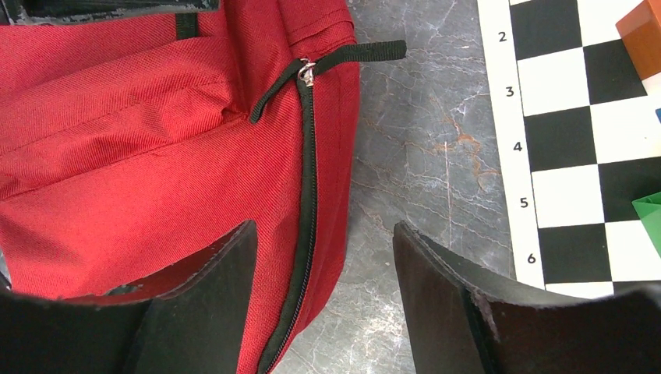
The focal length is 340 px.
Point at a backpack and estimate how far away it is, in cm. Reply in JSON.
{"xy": [180, 114], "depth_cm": 18.4}
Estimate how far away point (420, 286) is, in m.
0.105
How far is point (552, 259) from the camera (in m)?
0.217
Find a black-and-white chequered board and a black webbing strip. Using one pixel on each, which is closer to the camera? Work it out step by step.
Black-and-white chequered board: at (579, 126), depth ≈ 21.1 cm
Black webbing strip: at (387, 51), depth ≈ 16.2 cm
Comparison: 16.2 < 21.1
Closer: black webbing strip
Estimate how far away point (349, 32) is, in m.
0.187
